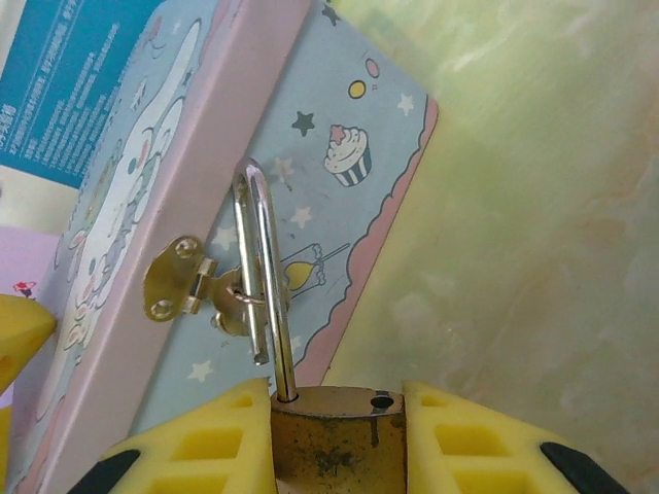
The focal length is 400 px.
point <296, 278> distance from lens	0.13 metres
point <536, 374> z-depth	0.09 metres
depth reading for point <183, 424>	0.07 metres
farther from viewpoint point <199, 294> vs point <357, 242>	point <357, 242>
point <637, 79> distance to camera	0.09 metres
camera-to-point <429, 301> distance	0.12 metres
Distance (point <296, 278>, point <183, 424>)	0.06 metres
